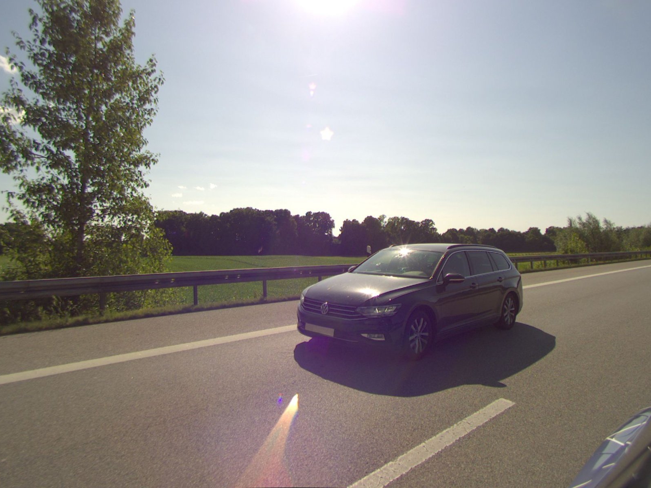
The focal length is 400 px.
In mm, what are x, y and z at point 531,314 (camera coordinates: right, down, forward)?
(4140, 1377, 8506)

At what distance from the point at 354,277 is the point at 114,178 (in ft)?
24.2

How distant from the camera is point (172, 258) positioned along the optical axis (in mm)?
10733

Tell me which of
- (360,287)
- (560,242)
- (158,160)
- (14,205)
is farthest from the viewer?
(560,242)

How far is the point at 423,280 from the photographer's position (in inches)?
221

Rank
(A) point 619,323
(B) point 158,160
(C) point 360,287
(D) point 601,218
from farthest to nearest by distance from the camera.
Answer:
1. (D) point 601,218
2. (B) point 158,160
3. (A) point 619,323
4. (C) point 360,287

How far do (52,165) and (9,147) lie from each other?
187cm

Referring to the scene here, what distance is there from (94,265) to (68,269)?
0.65 meters

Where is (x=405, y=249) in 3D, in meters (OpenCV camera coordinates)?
(1.38, 0.10, 7.17)

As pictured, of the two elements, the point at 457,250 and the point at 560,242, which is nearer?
the point at 457,250

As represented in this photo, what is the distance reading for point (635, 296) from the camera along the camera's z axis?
38.0ft

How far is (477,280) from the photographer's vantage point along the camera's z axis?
6.27 meters

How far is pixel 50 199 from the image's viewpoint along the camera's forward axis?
988cm

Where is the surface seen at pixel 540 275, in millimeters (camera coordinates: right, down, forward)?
(9088, 1292, 17904)

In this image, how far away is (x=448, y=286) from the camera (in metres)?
5.66

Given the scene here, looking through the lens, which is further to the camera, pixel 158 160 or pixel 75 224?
pixel 158 160

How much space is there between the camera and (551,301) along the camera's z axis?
10.5 m

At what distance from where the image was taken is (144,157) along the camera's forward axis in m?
12.6

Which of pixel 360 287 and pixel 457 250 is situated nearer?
pixel 360 287

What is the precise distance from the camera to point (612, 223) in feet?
166

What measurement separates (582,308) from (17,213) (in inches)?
549

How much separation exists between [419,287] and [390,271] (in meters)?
0.90

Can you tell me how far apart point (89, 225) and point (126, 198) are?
1522 millimetres
